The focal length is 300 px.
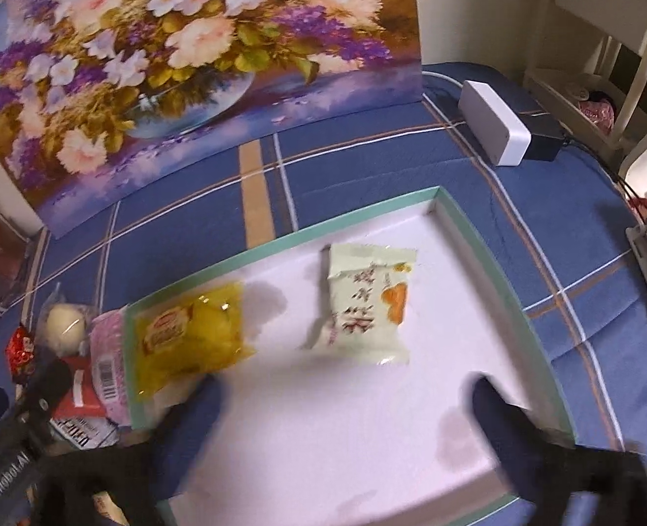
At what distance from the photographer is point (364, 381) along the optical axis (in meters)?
0.19

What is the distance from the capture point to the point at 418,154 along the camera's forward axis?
29.0 cm

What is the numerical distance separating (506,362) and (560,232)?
0.14m

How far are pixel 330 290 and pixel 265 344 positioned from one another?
0.06 m

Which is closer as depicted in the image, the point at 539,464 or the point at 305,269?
the point at 539,464

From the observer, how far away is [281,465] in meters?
0.17

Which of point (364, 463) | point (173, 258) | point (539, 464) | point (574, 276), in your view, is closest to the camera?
point (539, 464)

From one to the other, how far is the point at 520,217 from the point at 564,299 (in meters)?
0.09

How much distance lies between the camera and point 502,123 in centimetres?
23.8

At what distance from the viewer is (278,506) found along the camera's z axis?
15.7 centimetres

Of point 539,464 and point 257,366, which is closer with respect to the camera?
point 539,464

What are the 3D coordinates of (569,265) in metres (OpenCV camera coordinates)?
(0.219, -0.002, 0.205)

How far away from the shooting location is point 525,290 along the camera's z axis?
20.3 cm

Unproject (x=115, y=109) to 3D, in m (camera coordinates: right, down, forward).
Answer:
(-0.247, -0.185, 0.261)

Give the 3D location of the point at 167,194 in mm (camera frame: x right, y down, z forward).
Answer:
(-190, -85, 328)

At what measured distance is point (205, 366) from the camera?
0.628ft

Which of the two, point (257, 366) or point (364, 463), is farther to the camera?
point (257, 366)

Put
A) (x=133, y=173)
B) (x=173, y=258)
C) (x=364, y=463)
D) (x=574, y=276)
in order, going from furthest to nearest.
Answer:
1. (x=133, y=173)
2. (x=173, y=258)
3. (x=574, y=276)
4. (x=364, y=463)

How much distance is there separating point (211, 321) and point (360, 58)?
1.026ft

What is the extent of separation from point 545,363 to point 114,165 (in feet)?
1.61

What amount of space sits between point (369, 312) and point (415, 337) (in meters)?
0.04

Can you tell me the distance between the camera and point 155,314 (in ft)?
0.73

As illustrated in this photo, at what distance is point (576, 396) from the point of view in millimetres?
153
